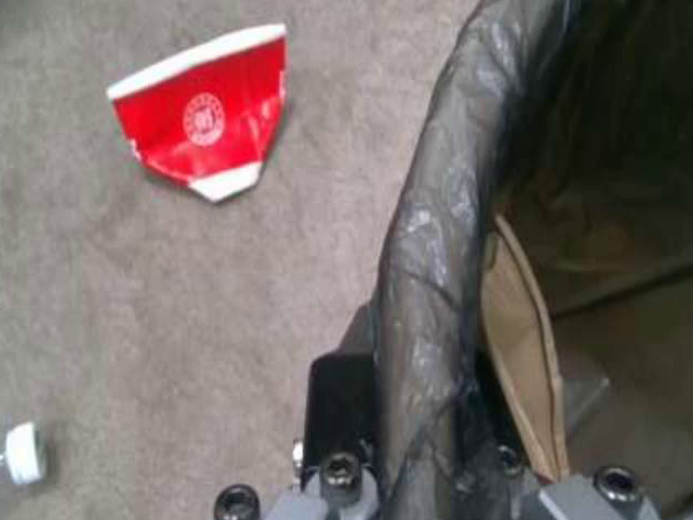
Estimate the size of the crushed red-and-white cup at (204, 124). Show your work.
True span ≈ 14.5 cm
Opposite edges: (136, 156), (284, 88)
Span in pixels = √((284 - 136)² + (156 - 88)²) = 163 px
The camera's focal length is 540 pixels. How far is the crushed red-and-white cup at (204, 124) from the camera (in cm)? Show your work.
Depth = focal length × true span / span in pixels = 540 × 14.5 / 163 = 48.0 cm
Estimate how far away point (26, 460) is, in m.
0.379
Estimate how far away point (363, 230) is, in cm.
49.9
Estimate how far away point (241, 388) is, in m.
0.440
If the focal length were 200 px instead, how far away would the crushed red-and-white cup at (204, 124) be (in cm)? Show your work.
Depth = focal length × true span / span in pixels = 200 × 14.5 / 163 = 17.8 cm
